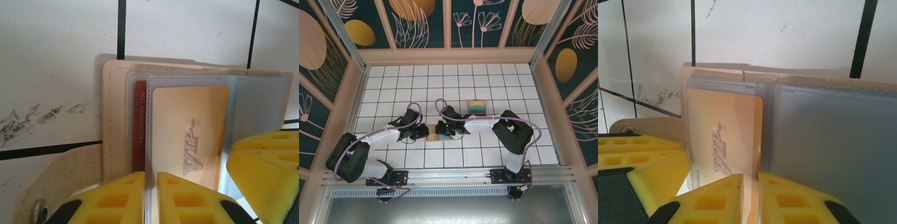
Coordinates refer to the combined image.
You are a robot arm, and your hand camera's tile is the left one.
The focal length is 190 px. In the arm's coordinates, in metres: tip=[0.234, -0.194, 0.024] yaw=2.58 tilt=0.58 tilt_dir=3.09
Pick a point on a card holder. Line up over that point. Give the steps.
Card holder: at (114, 116)
Going straight down, the gripper lands at: (146, 175)
Gap right in the image ≈ -0.014 m
Gap up in the image ≈ 0.032 m
Image right, in the arm's axes = (cos(yaw), sin(yaw)) = (cos(2.58), sin(2.58)) = (-0.846, 0.533)
Image up, in the arm's axes = (-sin(yaw), cos(yaw)) = (-0.533, -0.846)
Move = gap right * image right + gap up * image up = -0.014 * (-0.846, 0.533) + 0.032 * (-0.533, -0.846) = (-0.005, -0.035) m
Target = tip + move = (0.234, -0.194) + (-0.005, -0.035) = (0.229, -0.229) m
Distance to move = sqrt((-0.005)^2 + (-0.035)^2) = 0.035 m
Lined up to begin with (within 0.02 m)? 0.035 >= 0.02, so no
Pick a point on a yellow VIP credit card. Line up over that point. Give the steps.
Yellow VIP credit card: at (189, 130)
Going straight down, the gripper lands at: (146, 175)
Gap right in the image ≈ 0.028 m
Gap up in the image ≈ 0.021 m
Image right, in the arm's axes = (cos(yaw), sin(yaw)) = (cos(2.58), sin(2.58)) = (-0.846, 0.533)
Image up, in the arm's axes = (-sin(yaw), cos(yaw)) = (-0.533, -0.846)
Move = gap right * image right + gap up * image up = 0.028 * (-0.846, 0.533) + 0.021 * (-0.533, -0.846) = (-0.035, -0.003) m
Target = tip + move = (0.234, -0.194) + (-0.035, -0.003) = (0.199, -0.197) m
Distance to move = sqrt((-0.035)^2 + (-0.003)^2) = 0.035 m
Lined up to begin with (within 0.02 m)? 0.035 >= 0.02, so no
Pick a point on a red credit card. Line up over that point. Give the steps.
Red credit card: at (139, 126)
Going straight down, the gripper lands at: (146, 175)
Gap right in the image ≈ -0.002 m
Gap up in the image ≈ 0.027 m
Image right, in the arm's axes = (cos(yaw), sin(yaw)) = (cos(2.58), sin(2.58)) = (-0.846, 0.533)
Image up, in the arm's axes = (-sin(yaw), cos(yaw)) = (-0.533, -0.846)
Move = gap right * image right + gap up * image up = -0.002 * (-0.846, 0.533) + 0.027 * (-0.533, -0.846) = (-0.013, -0.024) m
Target = tip + move = (0.234, -0.194) + (-0.013, -0.024) = (0.221, -0.218) m
Distance to move = sqrt((-0.013)^2 + (-0.024)^2) = 0.027 m
Lined up to begin with (within 0.02 m)? 0.027 >= 0.02, so no
